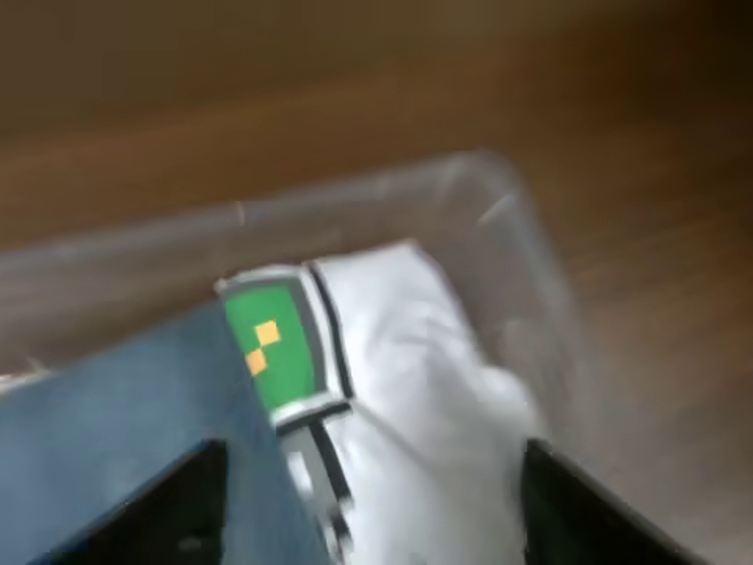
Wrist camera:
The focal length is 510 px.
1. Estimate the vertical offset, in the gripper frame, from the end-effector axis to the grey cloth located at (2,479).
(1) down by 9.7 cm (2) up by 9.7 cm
1
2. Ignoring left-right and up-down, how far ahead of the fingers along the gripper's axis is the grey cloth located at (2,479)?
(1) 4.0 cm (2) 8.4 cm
2
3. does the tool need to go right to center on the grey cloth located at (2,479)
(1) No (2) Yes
1
